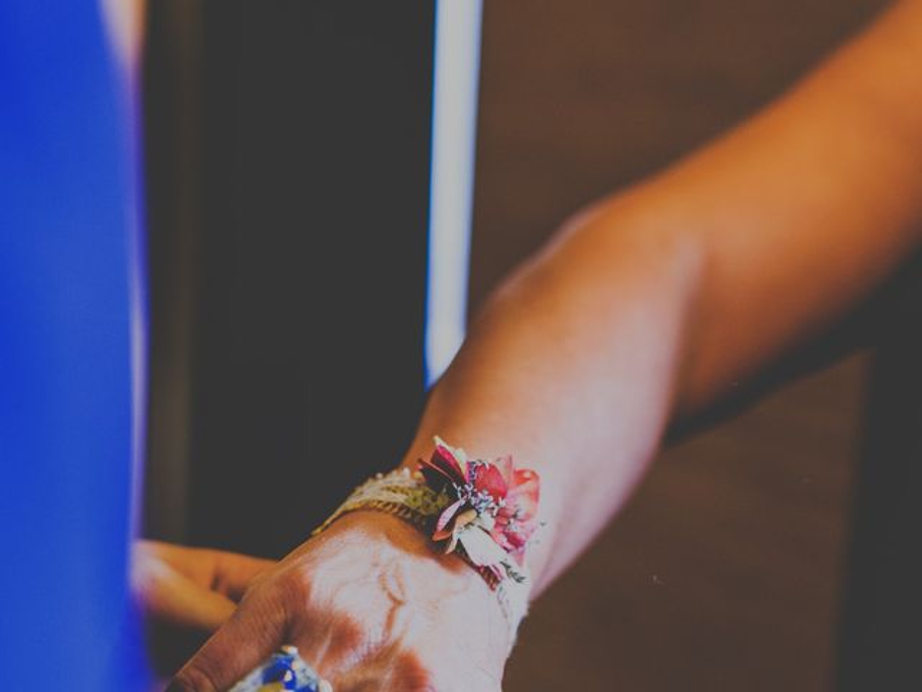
> Less than 80 cm between the lens and the lace bracelet at (464, 515)?
a: No
b: Yes
b: Yes
> Is the point at (265, 30) more in the foreground than the pink flower at (483, 503)?
a: No
b: Yes
a: No
> Depth reading at the point at (836, 202)?
a: 138.7 cm
b: 267.2 cm
c: 72.0 cm
d: 514.8 cm
c: 72.0 cm
